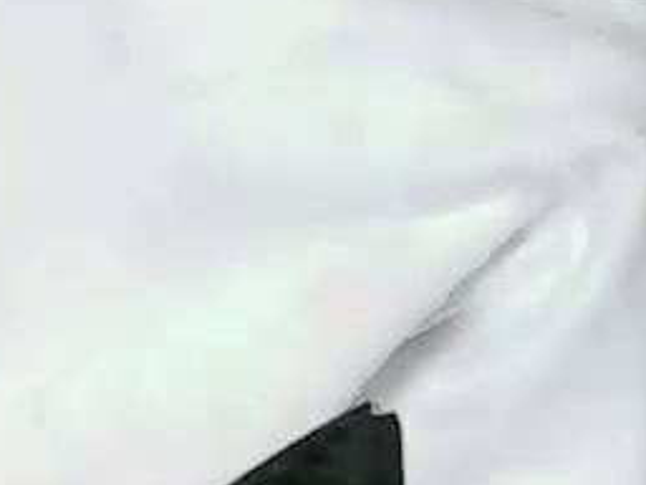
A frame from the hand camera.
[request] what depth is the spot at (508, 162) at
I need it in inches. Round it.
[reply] Roughly 9 in.
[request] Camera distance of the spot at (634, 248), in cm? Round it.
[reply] I'd say 23 cm.
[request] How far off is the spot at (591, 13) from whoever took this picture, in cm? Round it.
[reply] I'd say 23 cm.
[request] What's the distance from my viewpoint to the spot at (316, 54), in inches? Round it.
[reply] About 9 in.
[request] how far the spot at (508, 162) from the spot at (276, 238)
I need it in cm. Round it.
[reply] They're about 5 cm apart.
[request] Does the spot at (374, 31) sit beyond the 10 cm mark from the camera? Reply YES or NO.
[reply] YES
